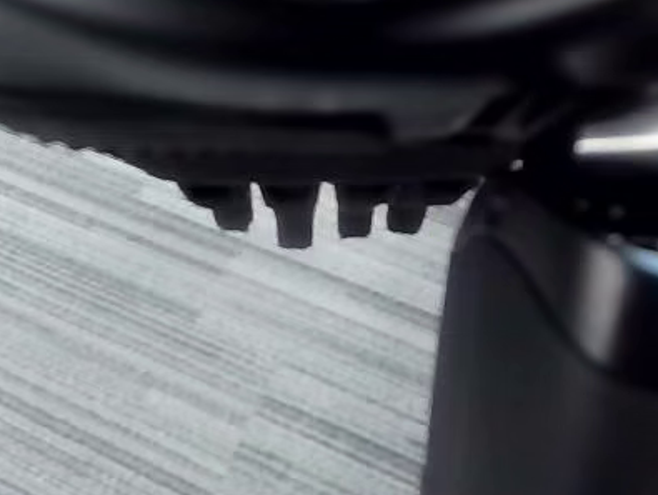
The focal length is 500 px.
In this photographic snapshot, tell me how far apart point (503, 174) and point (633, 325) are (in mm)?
19

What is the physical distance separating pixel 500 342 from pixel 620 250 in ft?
0.05

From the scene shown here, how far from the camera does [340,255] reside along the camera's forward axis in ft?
1.64

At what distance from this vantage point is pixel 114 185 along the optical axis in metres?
0.55

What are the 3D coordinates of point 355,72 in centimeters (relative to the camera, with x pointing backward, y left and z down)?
(-4.3, -0.2, -1.5)

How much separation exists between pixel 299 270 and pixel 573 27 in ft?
1.49

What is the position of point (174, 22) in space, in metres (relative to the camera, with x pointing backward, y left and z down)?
(-0.041, 0.013, -0.018)

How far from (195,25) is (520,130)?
0.100ft

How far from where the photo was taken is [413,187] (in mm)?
64

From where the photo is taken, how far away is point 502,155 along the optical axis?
50 mm

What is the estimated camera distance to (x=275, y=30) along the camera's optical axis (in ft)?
0.14

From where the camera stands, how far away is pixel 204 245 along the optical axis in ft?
1.68

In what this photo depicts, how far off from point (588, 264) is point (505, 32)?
0.02 m

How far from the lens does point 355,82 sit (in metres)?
0.04

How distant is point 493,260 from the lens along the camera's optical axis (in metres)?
0.05

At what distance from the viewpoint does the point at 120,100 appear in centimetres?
4.4

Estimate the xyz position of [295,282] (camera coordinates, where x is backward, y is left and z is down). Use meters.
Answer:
(-0.486, 0.032, 0.036)
